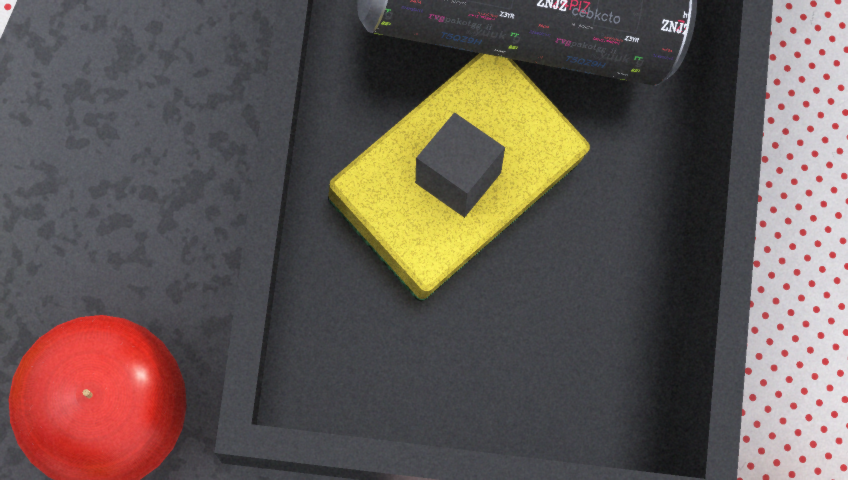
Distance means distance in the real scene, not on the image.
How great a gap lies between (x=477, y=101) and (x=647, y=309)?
0.118 m

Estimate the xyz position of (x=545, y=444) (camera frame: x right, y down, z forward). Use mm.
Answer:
(52, 87, 701)

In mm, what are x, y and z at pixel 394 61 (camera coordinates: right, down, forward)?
(-13, -79, 727)

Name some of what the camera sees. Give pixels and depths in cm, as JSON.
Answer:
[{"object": "block", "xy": [459, 164], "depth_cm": 65.8}]

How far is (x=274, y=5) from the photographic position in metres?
0.731

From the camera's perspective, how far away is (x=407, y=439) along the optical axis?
69.7 cm

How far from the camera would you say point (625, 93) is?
733 mm

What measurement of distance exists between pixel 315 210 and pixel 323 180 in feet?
0.045

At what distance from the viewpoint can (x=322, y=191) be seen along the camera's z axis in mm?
714

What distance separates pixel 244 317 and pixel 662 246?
199 mm

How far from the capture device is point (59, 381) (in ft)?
2.067

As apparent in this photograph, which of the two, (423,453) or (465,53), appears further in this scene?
(465,53)

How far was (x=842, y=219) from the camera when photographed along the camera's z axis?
735 mm

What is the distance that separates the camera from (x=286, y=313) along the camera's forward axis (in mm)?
702

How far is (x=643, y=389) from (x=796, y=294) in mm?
83

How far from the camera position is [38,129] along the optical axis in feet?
2.334

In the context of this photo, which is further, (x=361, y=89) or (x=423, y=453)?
(x=361, y=89)
